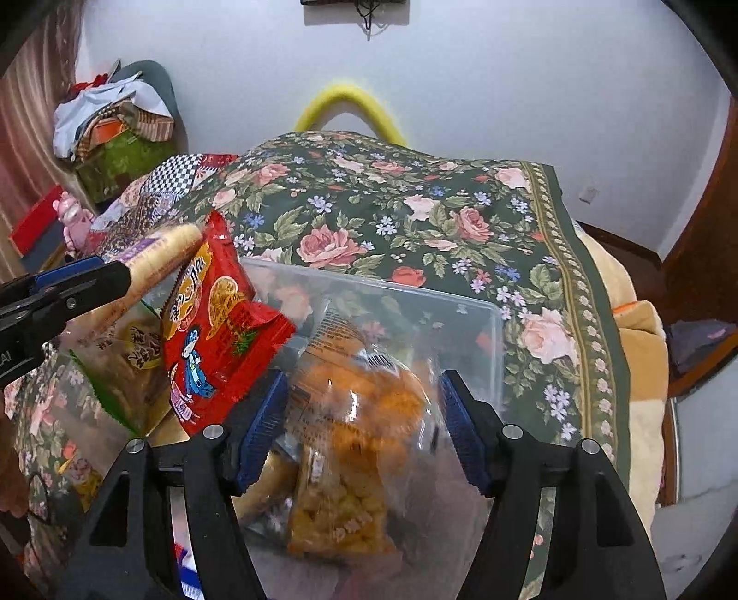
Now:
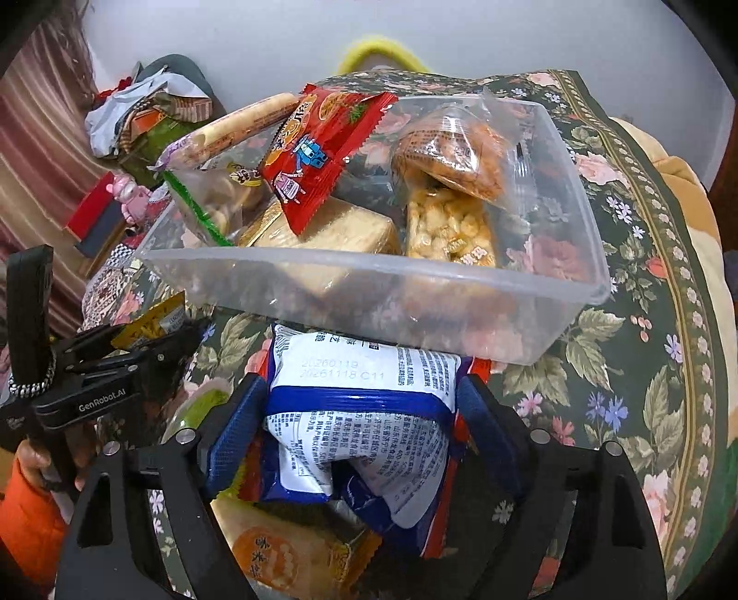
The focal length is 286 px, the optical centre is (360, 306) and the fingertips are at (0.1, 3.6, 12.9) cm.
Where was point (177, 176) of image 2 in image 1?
[74, 352]
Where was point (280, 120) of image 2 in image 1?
[179, 267]
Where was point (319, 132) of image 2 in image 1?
[205, 354]
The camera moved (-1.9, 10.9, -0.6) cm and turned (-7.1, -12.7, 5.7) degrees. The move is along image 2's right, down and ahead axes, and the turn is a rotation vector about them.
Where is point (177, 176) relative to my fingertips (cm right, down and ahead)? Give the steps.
In image 1: (74, 352)
Lens distortion: too large to triangulate
Estimated depth ≈ 13.9 cm
Right of the camera ≈ -11.5 cm
Down from the camera ≈ -8.2 cm
From the fingertips = (right, down, depth) − fingertips = (-11.5, -8.2, 13.9) − (0.1, 3.6, 12.9) = (-11.6, -11.8, 1.0) cm
Would the fingertips close on that exact spot? no
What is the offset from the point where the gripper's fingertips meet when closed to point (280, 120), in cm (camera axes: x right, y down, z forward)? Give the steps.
In image 1: (179, 267)
Lens distortion: too large to triangulate
Estimated depth ≈ 18.1 cm
Right of the camera ≈ -6.2 cm
Down from the camera ≈ -14.4 cm
From the fingertips = (right, down, depth) − fingertips = (-6.2, -14.4, 18.1) − (0.1, 3.6, 12.9) = (-6.3, -18.0, 5.2) cm
Would the fingertips close on that exact spot? no
